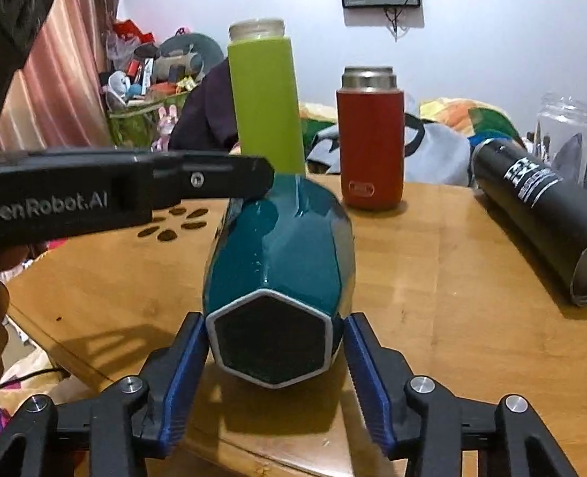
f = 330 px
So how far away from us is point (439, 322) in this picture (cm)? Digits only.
17.0
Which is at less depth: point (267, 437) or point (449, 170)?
point (267, 437)
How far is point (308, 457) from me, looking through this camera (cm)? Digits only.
11.1
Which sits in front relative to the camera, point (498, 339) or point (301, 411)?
point (301, 411)
